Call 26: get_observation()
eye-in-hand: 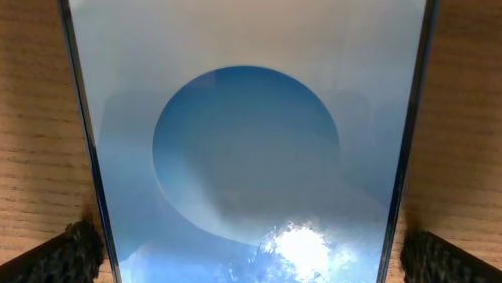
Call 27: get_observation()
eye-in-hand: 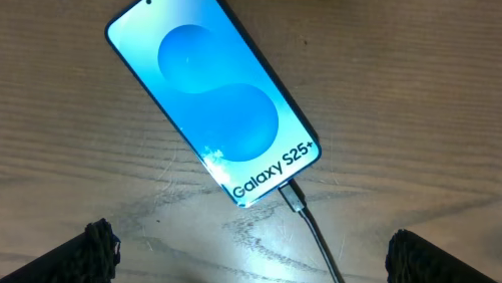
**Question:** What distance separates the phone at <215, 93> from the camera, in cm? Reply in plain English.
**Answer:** The phone at <215, 93> lies at roughly 22.0 centimetres from the camera.

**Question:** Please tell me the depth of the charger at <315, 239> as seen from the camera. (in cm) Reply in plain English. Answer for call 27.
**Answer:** Measured from the camera, the charger at <315, 239> is 25.8 centimetres away.

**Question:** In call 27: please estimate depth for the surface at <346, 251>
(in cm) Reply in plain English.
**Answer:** Looking through the camera, the surface at <346, 251> is about 26.4 centimetres away.

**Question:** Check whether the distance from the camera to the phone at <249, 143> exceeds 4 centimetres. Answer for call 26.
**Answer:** Yes

